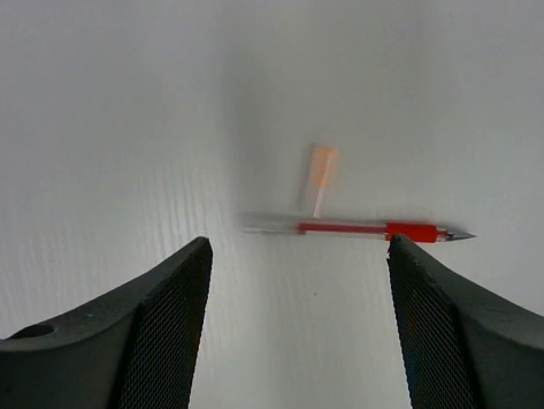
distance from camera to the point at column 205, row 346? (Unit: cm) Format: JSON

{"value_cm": 27.0}

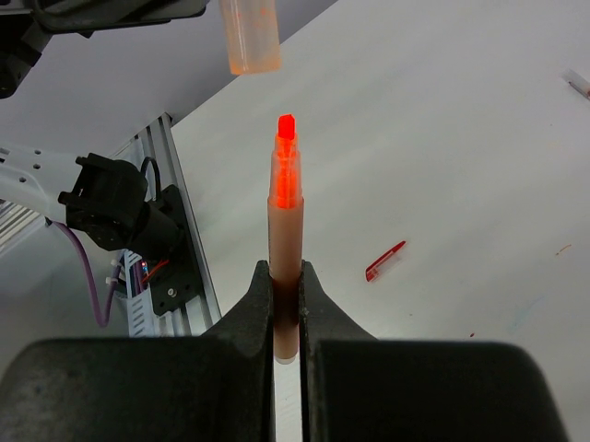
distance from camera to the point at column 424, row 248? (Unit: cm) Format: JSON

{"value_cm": 33.3}

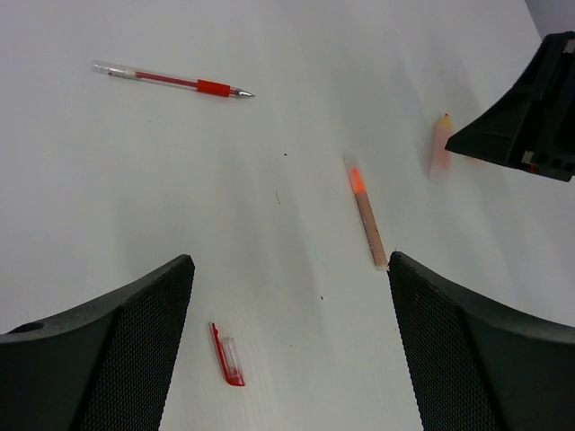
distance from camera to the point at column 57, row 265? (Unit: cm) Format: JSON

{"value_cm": 23.8}

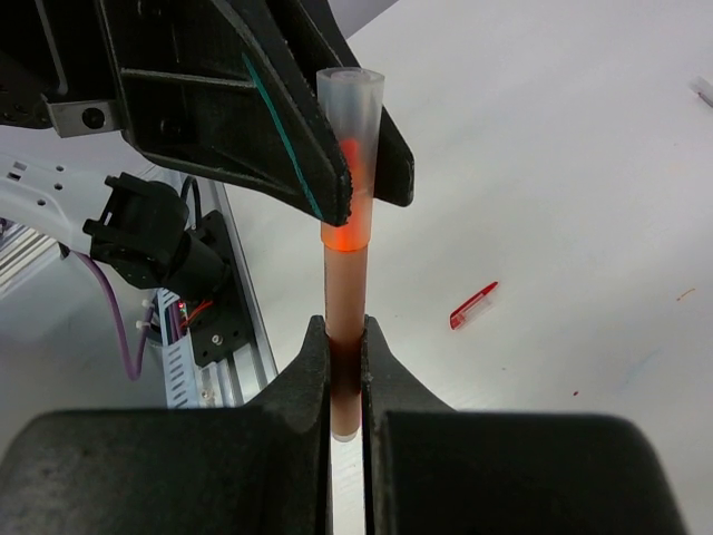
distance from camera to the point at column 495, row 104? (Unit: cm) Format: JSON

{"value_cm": 43.4}

